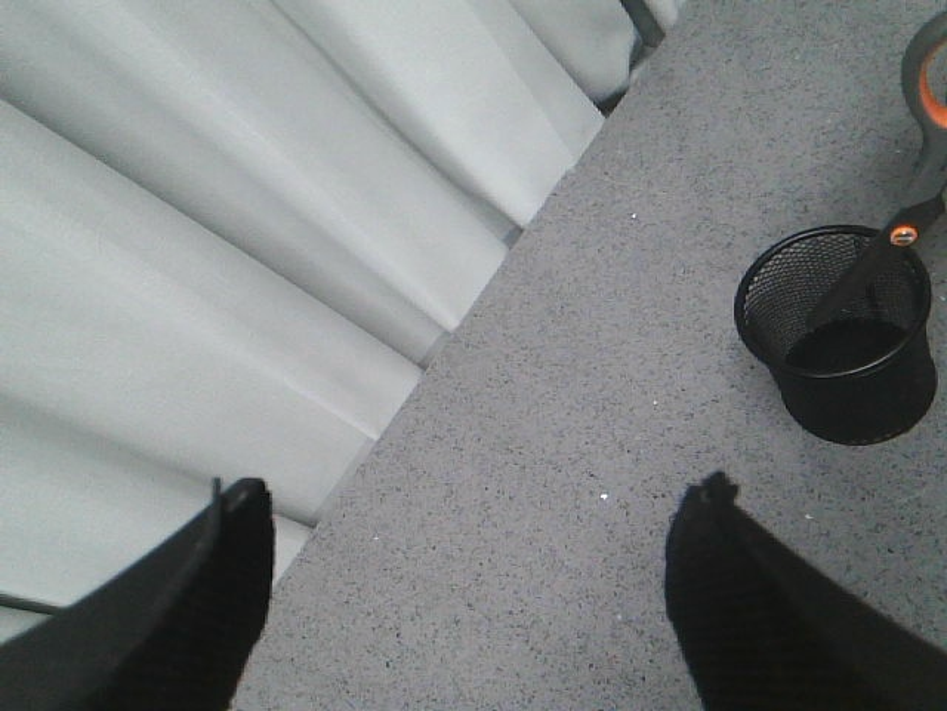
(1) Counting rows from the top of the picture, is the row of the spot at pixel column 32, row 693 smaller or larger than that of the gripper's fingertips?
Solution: The row number is larger for the spot at pixel column 32, row 693.
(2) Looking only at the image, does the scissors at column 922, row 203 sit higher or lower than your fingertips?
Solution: The scissors at column 922, row 203 is higher in the image.
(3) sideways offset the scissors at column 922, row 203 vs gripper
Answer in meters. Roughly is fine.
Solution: 0.20 meters right, roughly.
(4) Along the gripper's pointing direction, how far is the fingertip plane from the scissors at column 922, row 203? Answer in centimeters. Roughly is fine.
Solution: Close to 23 centimeters.
